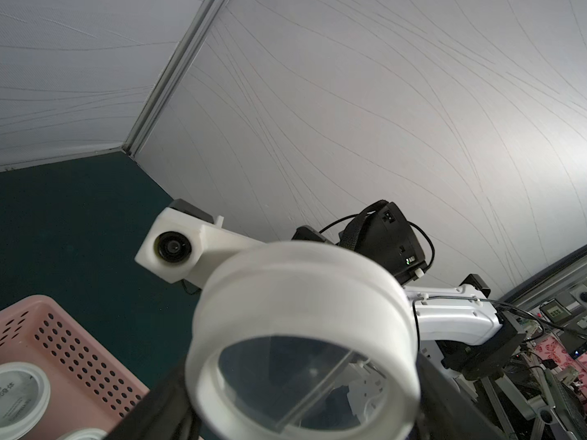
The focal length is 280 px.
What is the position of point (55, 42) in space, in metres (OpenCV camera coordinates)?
(-0.377, -0.264, 0.444)

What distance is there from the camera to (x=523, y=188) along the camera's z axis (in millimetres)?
621

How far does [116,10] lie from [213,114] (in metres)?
0.265

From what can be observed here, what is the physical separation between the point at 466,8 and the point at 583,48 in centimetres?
24.4

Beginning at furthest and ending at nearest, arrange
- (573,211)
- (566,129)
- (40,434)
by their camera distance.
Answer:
(573,211) > (566,129) > (40,434)

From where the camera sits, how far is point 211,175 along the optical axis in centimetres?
76.3

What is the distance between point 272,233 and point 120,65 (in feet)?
1.609

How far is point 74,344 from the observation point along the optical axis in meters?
0.364

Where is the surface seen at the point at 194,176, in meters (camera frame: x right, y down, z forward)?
(-0.272, -0.115, 0.773)

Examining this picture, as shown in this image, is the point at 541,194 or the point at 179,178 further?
the point at 179,178

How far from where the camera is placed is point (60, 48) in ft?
1.491

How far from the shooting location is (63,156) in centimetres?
60.8

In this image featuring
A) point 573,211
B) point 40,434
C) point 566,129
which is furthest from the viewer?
point 573,211

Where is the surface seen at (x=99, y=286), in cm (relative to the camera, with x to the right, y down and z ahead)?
(-32.9, 10.6, 48.7)

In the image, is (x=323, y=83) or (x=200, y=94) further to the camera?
(x=200, y=94)

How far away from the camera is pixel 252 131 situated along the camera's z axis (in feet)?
2.317

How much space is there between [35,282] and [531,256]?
3.289 feet

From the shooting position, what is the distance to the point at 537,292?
65.4cm

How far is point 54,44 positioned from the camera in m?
0.445

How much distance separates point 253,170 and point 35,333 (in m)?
0.501

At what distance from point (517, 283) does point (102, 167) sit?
1.050 m

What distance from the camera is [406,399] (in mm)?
69
